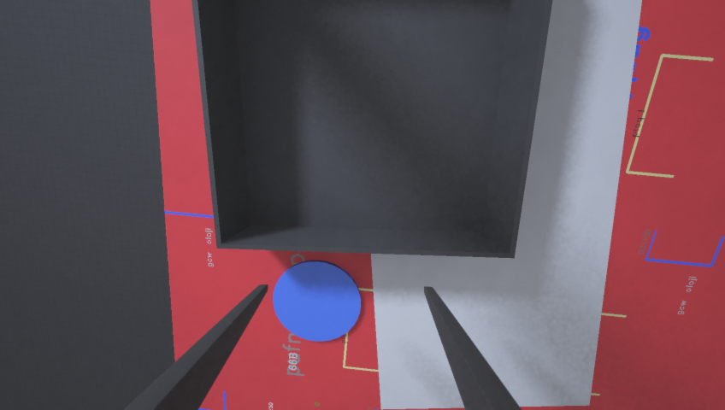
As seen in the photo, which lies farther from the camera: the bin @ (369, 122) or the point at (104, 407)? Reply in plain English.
I think the point at (104, 407).
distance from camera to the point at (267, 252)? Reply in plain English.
The camera is 10.1 inches from the point at (267, 252).
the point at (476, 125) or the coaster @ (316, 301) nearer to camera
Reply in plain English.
The point at (476, 125) is in front.
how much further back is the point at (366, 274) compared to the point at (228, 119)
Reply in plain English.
By about 2.1 inches.
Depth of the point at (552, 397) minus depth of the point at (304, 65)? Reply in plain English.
2.4 inches farther.
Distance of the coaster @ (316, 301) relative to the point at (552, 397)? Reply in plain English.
Approximately 10.5 inches.
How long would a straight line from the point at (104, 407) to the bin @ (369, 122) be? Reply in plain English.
roughly 65.1 inches
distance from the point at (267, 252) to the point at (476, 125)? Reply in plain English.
That's roughly 8.7 inches.
